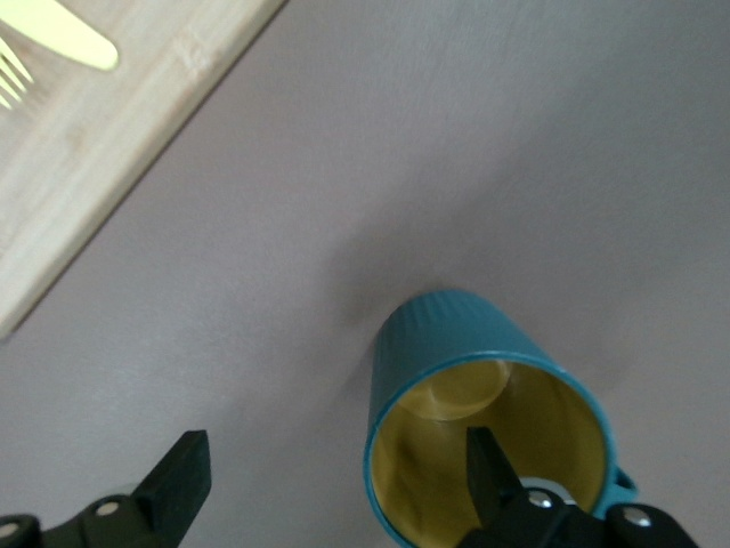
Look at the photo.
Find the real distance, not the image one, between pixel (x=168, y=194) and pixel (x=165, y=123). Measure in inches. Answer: Around 1.4 in.
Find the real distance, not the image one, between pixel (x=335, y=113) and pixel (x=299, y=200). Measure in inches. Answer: Around 1.8 in.
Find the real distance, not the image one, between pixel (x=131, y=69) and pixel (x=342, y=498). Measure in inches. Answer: Around 9.5 in.
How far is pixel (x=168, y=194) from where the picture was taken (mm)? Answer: Roughly 218 mm.
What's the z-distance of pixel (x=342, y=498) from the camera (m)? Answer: Pixel (x=342, y=498) sits about 0.248 m away.
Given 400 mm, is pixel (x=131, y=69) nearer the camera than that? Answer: yes
